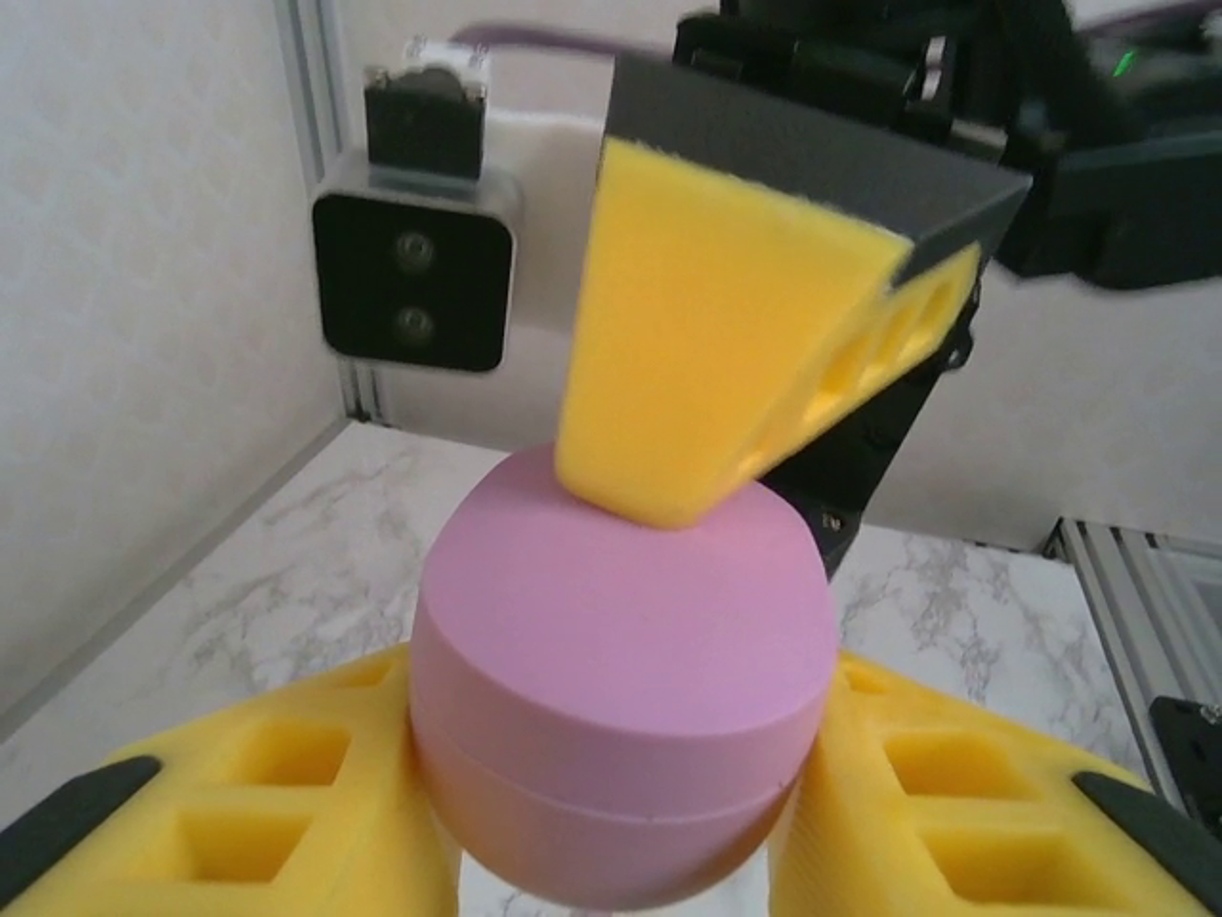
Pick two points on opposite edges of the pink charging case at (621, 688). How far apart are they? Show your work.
Actual size ≈ 3.6 cm
Endpoints: (412, 651), (819, 723)
Size in pixels = √((819 − 412)² + (723 − 651)²) = 413 px
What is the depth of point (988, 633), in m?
0.58
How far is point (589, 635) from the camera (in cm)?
6.3
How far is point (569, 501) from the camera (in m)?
0.08
